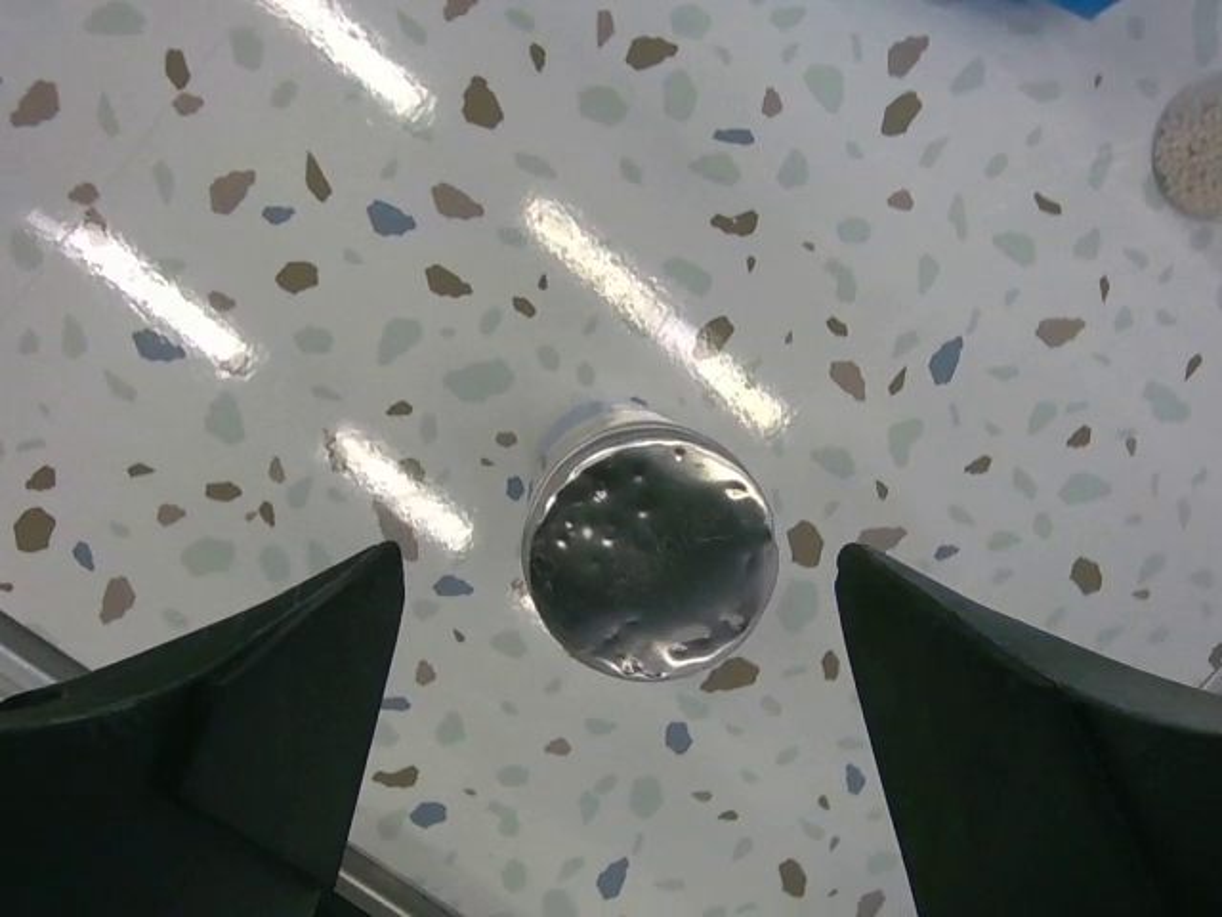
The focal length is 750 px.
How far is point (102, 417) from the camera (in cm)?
29.1
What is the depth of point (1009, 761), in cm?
8.0
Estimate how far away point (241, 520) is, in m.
0.302
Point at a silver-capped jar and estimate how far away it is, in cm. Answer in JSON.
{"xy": [652, 558], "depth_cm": 16.5}
